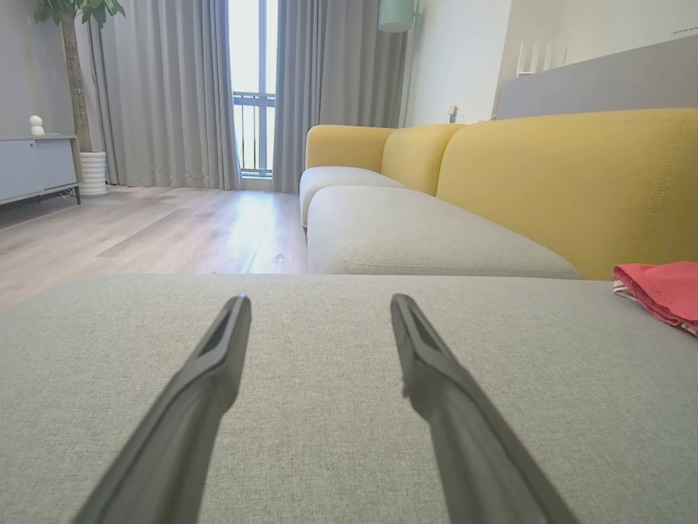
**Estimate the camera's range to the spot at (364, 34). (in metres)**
3.44 m.

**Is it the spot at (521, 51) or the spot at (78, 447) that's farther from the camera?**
The spot at (521, 51).

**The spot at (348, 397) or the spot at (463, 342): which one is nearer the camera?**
The spot at (348, 397).

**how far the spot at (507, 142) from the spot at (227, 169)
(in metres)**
3.09 m.

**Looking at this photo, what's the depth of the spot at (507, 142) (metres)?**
1.22 m.

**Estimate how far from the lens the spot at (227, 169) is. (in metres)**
3.67 m.

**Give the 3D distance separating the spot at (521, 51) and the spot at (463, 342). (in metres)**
1.99 m.

